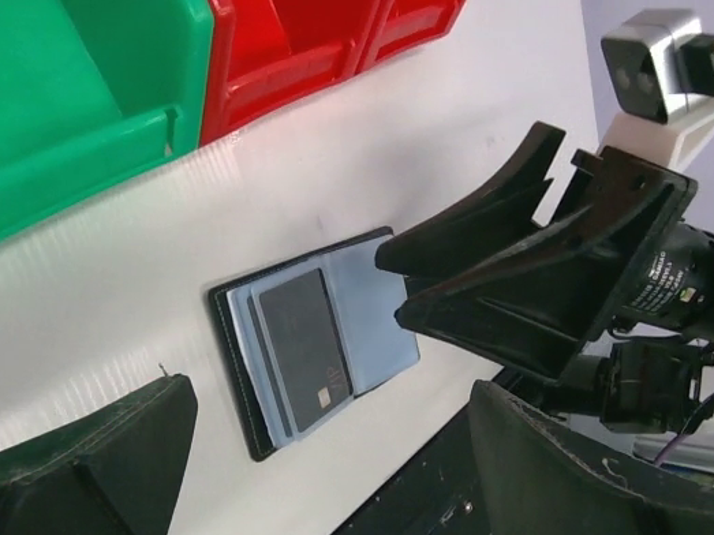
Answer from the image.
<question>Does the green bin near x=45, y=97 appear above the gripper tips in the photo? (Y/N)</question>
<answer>Y.</answer>
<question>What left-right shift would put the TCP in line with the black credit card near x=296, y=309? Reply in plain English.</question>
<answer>My estimate is 0.026 m left.</answer>
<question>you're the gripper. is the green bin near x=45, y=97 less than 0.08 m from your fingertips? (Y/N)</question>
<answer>N</answer>
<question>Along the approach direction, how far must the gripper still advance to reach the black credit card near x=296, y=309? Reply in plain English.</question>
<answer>0.123 m ahead.</answer>
